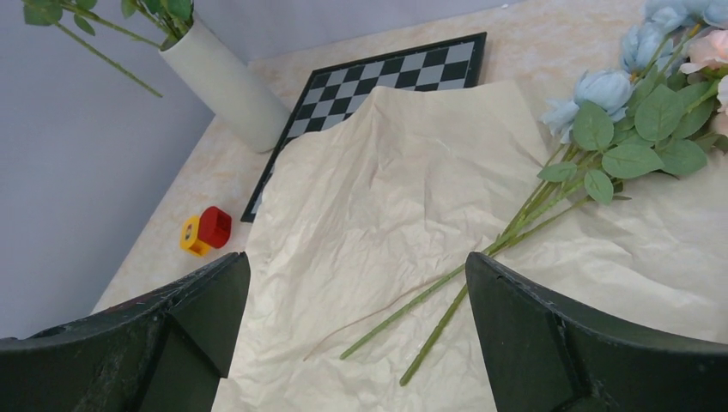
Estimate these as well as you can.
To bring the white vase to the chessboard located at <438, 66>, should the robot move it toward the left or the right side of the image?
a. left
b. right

b

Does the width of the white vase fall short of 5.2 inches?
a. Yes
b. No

a

